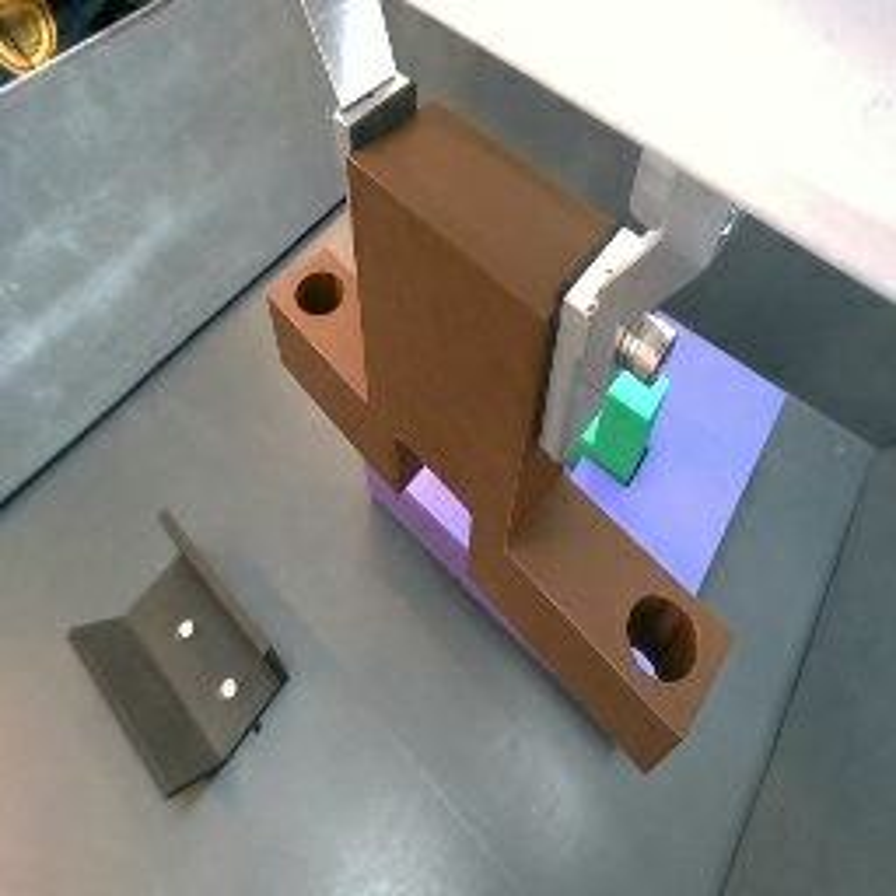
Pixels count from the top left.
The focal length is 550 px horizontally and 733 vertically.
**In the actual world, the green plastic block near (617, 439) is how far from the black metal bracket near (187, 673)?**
It's about 320 millimeters.

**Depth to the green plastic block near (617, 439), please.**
It's 364 millimeters away.

